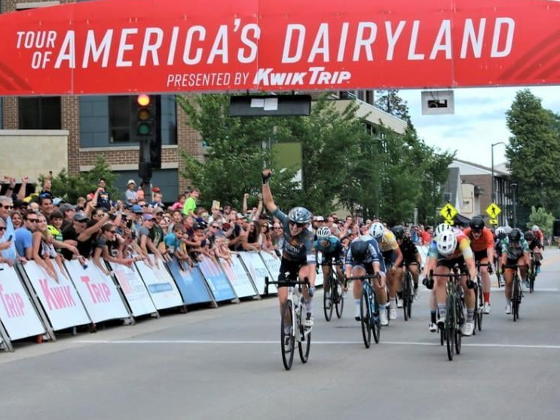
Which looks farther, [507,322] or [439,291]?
[507,322]

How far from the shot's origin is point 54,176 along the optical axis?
3772 cm

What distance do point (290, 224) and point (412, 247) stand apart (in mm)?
7871

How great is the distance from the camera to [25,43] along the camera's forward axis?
2148 centimetres

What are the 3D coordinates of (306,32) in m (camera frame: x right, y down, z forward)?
(0.47, -3.15, 20.37)

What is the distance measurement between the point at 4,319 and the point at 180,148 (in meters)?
26.9

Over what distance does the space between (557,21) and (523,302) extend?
27.1 feet

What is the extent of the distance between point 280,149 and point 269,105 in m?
16.1

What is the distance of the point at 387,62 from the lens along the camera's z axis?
793 inches

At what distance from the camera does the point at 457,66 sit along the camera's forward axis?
20.0 meters

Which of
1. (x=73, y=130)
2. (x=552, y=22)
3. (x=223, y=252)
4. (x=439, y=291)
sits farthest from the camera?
(x=73, y=130)

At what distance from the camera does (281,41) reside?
66.9ft

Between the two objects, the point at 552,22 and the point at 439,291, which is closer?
the point at 439,291

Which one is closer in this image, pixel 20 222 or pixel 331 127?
pixel 20 222

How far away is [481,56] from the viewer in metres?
19.9

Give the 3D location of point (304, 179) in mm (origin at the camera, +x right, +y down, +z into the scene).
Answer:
(860, -1102, 41065)

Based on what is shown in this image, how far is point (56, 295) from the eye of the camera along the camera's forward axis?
17.4 metres

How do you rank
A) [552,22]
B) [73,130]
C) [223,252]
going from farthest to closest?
1. [73,130]
2. [223,252]
3. [552,22]

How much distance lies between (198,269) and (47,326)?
775 cm

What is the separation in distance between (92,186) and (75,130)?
8.40 m

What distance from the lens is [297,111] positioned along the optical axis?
20391 mm

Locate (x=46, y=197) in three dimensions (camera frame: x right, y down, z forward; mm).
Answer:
(-3957, -204, 19486)

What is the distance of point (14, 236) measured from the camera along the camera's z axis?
16.8 meters
